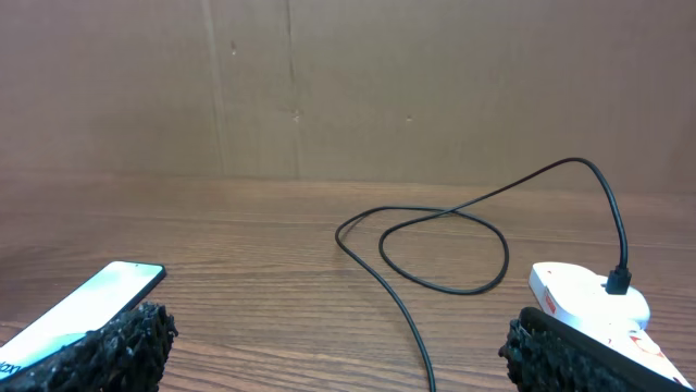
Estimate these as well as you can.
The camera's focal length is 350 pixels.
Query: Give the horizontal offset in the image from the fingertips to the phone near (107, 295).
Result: left: 9.8 inches
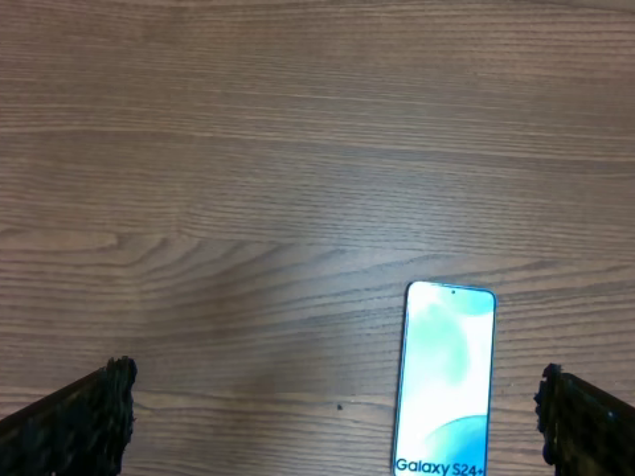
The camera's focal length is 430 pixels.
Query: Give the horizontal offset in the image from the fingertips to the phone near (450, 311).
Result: right: 3.5 inches
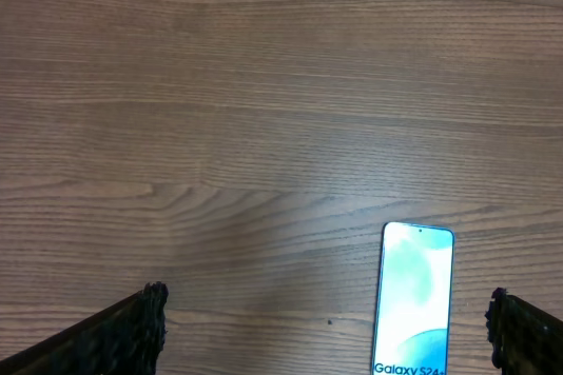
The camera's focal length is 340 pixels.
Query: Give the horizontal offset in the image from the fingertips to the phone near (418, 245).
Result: right: 3.5 inches
